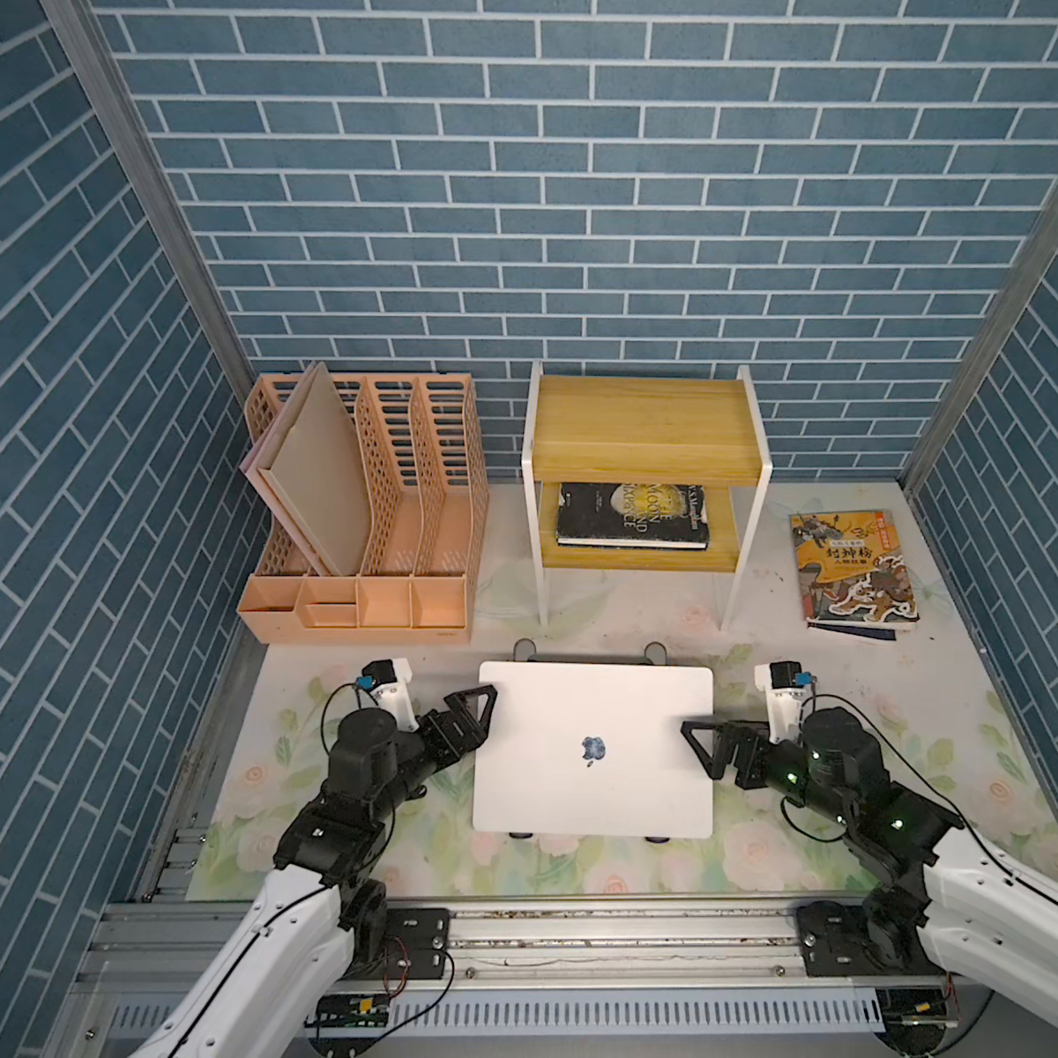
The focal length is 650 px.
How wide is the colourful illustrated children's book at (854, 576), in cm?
18.3
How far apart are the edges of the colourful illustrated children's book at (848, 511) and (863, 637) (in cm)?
23.7
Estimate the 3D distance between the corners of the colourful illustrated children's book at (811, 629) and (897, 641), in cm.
13.2
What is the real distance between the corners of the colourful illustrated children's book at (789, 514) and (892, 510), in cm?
17.4
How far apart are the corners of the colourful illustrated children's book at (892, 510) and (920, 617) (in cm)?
21.2
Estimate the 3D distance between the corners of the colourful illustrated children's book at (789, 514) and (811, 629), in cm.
23.3
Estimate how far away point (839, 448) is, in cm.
121.4
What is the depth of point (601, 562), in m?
0.915
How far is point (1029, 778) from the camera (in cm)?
88.5
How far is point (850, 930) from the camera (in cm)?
75.6
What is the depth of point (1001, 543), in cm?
101.8
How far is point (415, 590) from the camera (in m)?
0.988
